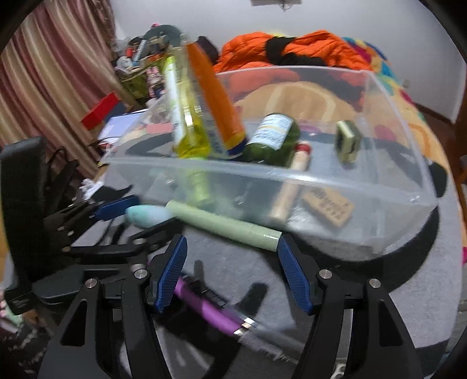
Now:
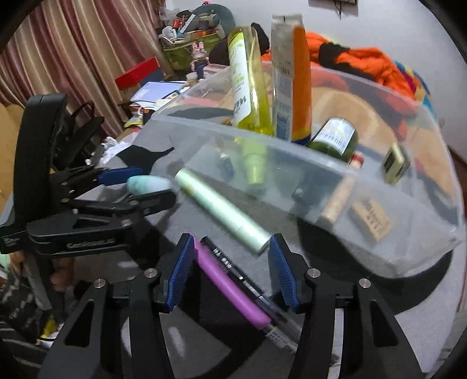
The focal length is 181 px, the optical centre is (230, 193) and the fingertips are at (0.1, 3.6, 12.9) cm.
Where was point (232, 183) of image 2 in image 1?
[185, 203]
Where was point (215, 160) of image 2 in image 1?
[168, 187]
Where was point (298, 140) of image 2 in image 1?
[232, 148]
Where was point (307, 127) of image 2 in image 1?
[238, 133]
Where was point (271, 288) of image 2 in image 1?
[236, 296]
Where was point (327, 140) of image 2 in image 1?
[260, 141]
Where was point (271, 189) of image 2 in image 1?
[221, 200]
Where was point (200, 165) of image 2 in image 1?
[158, 193]
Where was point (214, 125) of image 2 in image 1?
[153, 158]
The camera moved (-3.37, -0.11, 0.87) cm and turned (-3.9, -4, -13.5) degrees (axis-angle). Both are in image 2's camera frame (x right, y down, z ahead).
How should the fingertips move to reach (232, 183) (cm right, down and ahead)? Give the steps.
Match in image 1: (185, 203)
Lens distortion: small
With the camera's turn undone = (185, 203) rotated by (3.9, 4, 13.5) degrees = (198, 182)
Shift in x = 198 − 232 = -34 px
Pixels from centre = 198 − 230 = -32 px
Depth = (focal length × move right − pixels from centre × move ahead) / shift = (181 × (-3.37) − (-32) × 0.87) / (-34) = (-609.97 − (-27.84)) / (-34) = -582.13 / (-34) = 17.1 cm
Right of the camera = (x − centre x) × depth / focal length = (232 − 230) × 17.1 / 181 = 0.2 cm
Down from the camera = (y − centre y) × depth / focal length = (183 − 193) × 17.1 / 181 = -0.9 cm
From the fingertips = (right, down, depth) − fingertips = (0.2, -0.9, 17.1) − (0.1, 3.6, 12.9) = (0.1, -4.5, 4.2) cm
Is that point where the fingertips would close? no
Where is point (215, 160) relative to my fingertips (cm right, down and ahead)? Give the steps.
Match in image 1: (168, 187)
Lens distortion: too large to triangulate
Depth by eye ≈ 14.9 cm
Right of the camera = (x − centre x) × depth / focal length = (215 − 230) × 14.9 / 181 = -1.2 cm
Down from the camera = (y − centre y) × depth / focal length = (160 − 193) × 14.9 / 181 = -2.7 cm
From the fingertips = (right, down, depth) − fingertips = (-1.2, -2.7, 14.9) − (0.1, 3.6, 12.9) = (-1.3, -6.3, 2.0) cm
Is that point where the fingertips would close? no
